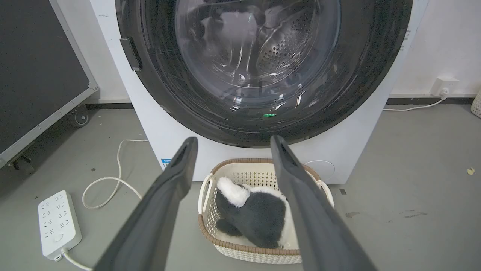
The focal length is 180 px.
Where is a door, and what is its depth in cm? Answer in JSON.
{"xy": [262, 94], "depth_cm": 43.3}
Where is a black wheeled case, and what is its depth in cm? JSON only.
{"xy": [38, 75], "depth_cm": 75.0}
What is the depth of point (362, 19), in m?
0.285
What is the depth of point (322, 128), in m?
0.397
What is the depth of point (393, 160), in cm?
68.7
